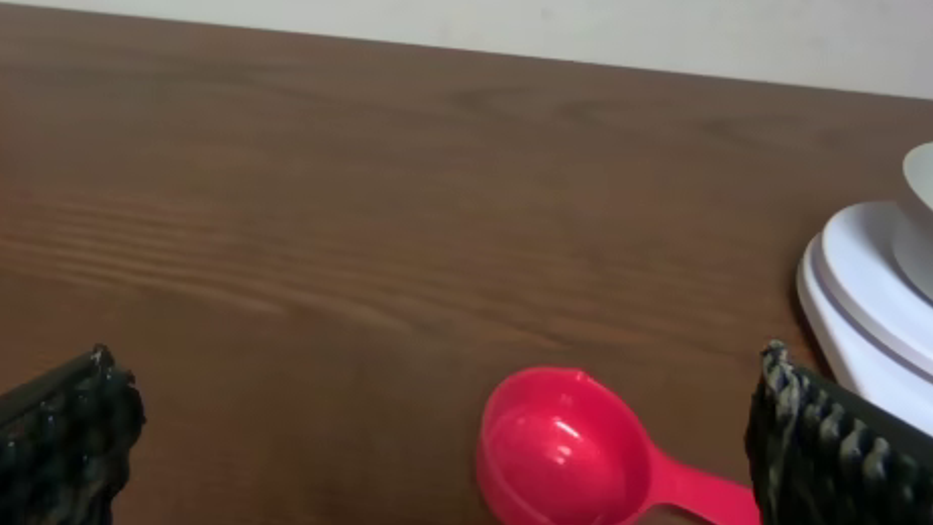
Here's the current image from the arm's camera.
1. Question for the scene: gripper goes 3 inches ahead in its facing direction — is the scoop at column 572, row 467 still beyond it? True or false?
True
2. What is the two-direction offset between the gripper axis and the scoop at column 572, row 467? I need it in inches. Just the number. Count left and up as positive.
[-1.9, -5.6]
